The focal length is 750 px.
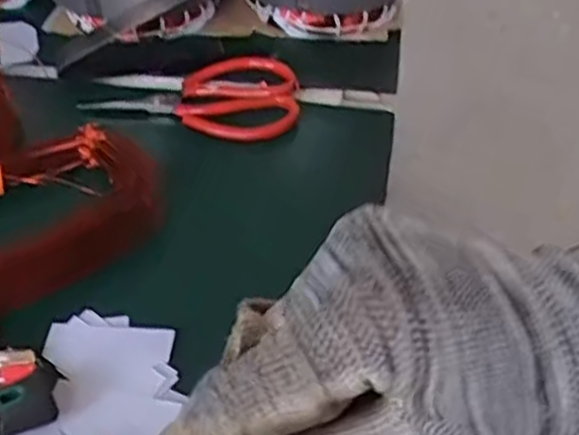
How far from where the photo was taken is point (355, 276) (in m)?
0.18

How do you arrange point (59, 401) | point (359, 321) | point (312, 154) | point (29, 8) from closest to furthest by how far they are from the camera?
point (359, 321) < point (59, 401) < point (312, 154) < point (29, 8)

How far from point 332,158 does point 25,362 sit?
240 mm

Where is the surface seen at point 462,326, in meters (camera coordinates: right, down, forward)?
(0.042, 0.027, 0.185)

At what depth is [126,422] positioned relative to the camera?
1.244 feet

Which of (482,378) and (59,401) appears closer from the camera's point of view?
(482,378)

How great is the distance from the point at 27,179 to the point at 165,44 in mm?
181

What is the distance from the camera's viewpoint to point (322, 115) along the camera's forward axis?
0.54 metres

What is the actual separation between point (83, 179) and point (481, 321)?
347 mm

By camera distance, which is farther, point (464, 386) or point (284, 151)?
point (284, 151)

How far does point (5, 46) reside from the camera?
0.59 m

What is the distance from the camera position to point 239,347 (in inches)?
7.73

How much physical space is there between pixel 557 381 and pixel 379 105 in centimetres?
38.9

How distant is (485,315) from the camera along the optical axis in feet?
0.62

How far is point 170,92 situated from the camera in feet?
1.84

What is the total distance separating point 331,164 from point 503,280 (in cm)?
32.3

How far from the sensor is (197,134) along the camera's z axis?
1.741 ft

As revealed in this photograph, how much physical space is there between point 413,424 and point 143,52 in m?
0.48

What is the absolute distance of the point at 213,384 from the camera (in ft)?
0.61

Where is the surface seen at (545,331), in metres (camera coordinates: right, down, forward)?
(0.065, 0.029, 0.194)

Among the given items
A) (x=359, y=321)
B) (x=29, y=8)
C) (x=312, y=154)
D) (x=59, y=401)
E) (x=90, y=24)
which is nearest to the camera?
(x=359, y=321)

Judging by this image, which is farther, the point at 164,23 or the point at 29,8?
the point at 29,8

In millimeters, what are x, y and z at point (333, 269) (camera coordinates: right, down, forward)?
(11, 13, 192)
